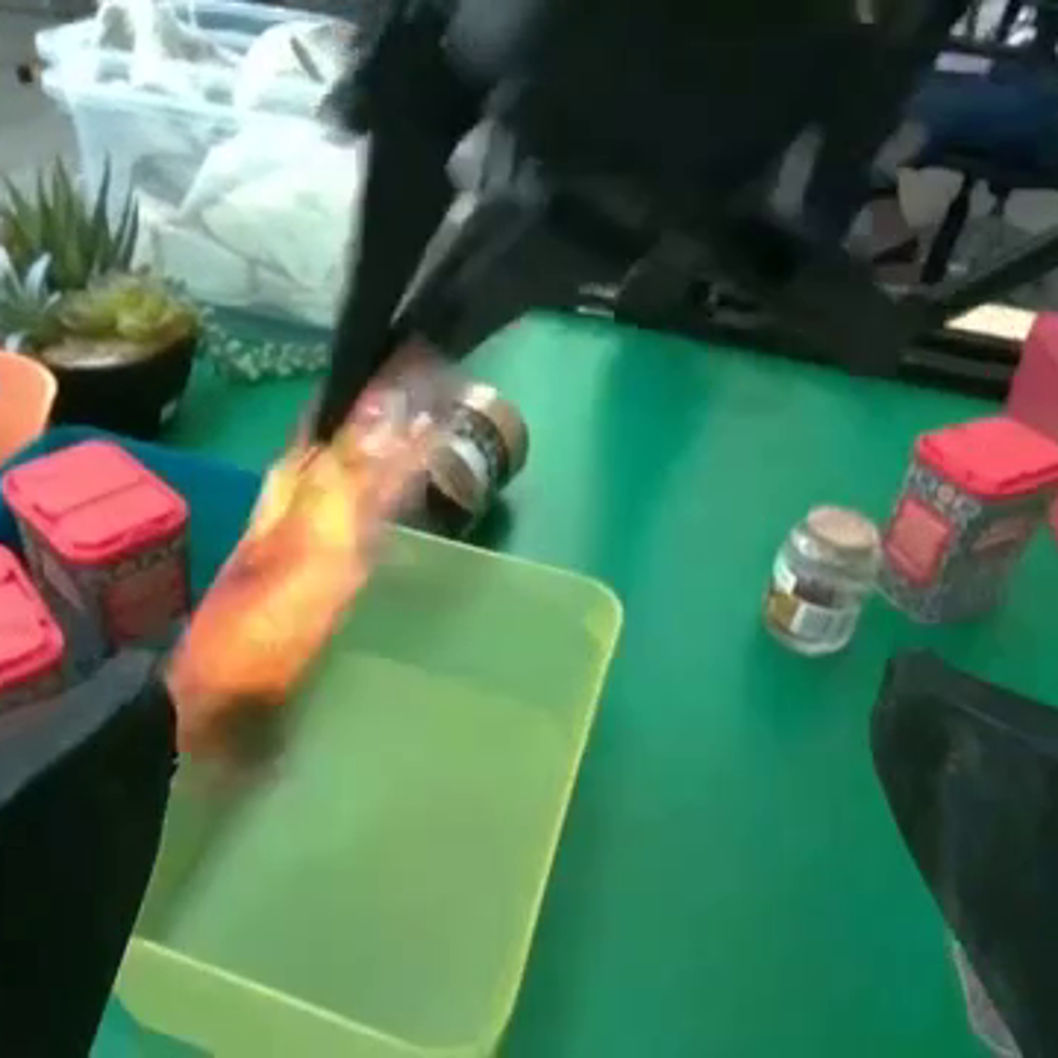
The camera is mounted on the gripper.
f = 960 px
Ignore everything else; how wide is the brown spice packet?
30 millimeters
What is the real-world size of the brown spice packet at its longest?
97 millimeters
